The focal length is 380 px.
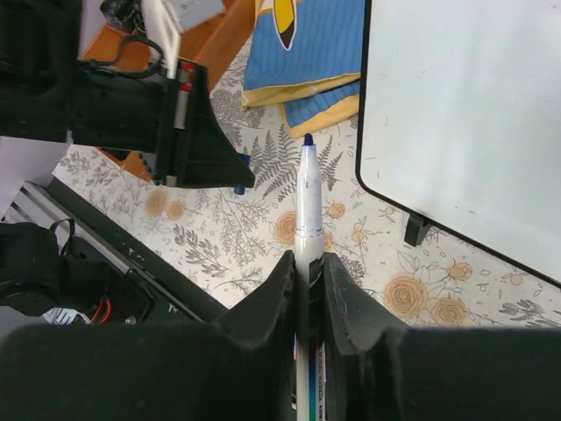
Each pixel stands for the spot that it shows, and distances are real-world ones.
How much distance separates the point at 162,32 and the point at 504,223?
0.293m

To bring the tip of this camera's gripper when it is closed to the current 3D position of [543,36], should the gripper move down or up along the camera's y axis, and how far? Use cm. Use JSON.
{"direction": "up", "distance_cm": 12.0}

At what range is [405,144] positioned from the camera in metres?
0.314

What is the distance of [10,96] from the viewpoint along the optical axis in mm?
247

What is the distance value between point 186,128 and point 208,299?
0.736ft

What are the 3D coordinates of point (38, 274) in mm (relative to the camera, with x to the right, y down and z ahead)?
(-252, 68, 416)

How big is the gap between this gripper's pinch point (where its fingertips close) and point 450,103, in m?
0.189

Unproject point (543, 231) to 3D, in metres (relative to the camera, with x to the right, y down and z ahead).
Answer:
(0.195, 0.015, 0.262)

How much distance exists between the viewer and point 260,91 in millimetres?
487

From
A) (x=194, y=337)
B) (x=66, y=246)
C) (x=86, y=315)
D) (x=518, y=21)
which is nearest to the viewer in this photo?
(x=194, y=337)

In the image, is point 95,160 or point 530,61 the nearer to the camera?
point 530,61

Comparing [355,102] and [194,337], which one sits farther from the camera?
[355,102]

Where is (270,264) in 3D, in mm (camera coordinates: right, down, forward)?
(-10, 60, 428)

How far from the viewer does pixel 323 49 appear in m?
0.457

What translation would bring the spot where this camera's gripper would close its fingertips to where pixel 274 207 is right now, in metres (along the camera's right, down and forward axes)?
(-0.018, -0.024, 0.300)

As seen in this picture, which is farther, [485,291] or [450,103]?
[485,291]

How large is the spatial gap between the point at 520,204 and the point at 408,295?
0.132 m

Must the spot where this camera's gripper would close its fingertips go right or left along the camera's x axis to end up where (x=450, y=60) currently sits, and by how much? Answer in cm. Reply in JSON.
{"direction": "right", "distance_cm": 10.4}

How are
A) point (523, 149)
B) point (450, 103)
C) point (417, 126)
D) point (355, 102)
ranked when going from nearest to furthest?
point (523, 149) → point (450, 103) → point (417, 126) → point (355, 102)

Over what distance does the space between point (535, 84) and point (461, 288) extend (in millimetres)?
185

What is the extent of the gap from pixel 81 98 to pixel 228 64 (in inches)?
13.08

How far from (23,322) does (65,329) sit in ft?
2.201

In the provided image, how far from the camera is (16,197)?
697 millimetres

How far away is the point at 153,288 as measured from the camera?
0.491m

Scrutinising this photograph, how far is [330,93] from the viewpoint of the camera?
442 mm

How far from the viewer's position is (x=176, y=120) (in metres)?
0.294

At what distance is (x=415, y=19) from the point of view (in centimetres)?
25.4
